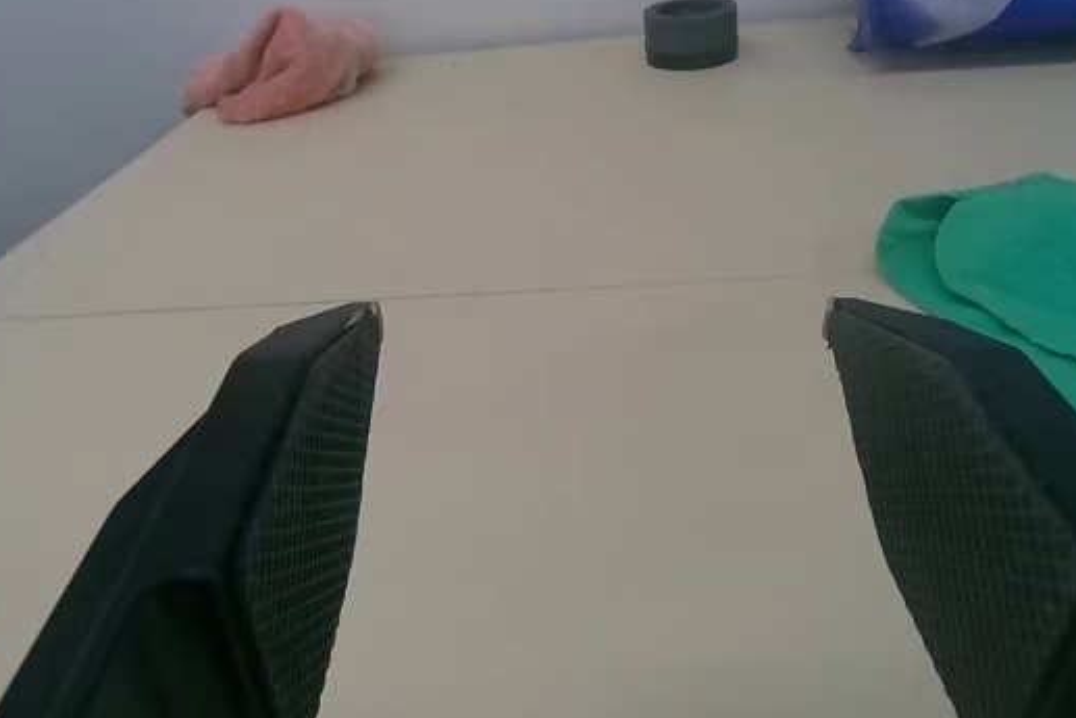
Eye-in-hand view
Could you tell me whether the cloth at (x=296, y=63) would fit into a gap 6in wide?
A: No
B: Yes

B: Yes

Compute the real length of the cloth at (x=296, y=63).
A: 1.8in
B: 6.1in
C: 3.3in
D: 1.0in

B: 6.1in

